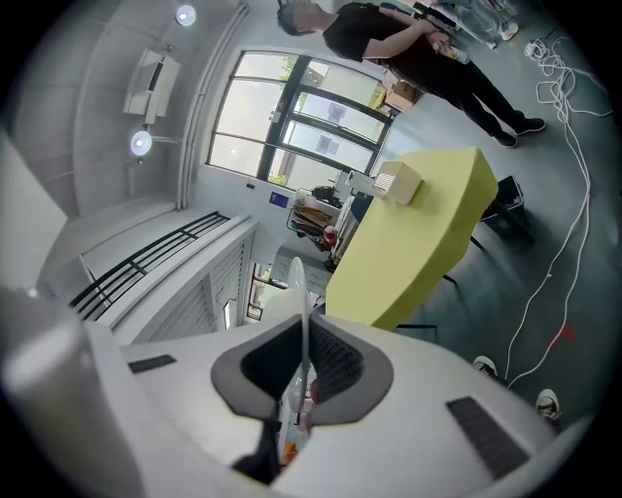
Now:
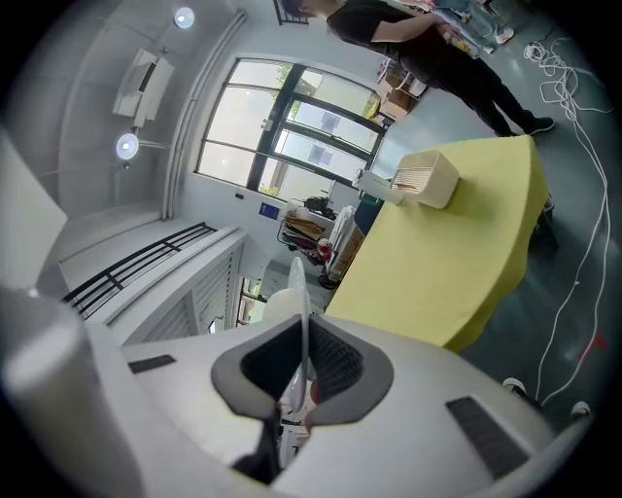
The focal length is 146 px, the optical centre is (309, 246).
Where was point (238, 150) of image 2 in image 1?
[247, 141]
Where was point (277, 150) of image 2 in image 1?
[285, 141]
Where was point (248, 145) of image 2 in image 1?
[257, 136]
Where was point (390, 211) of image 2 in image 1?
[377, 205]
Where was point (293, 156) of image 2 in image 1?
[300, 146]
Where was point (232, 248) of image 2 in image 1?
[244, 236]
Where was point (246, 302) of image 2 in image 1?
[256, 287]
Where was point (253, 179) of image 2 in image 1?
[262, 169]
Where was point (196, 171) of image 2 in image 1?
[208, 163]
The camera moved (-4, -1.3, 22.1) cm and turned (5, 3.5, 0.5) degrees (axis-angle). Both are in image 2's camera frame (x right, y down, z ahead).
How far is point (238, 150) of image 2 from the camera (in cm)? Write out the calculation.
Match in image 1: (247, 141)
Lens distortion: too large to triangulate
Depth: about 317.9 cm
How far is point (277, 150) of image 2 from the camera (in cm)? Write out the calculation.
Match in image 1: (285, 141)
Lens distortion: too large to triangulate
Depth: about 319.5 cm
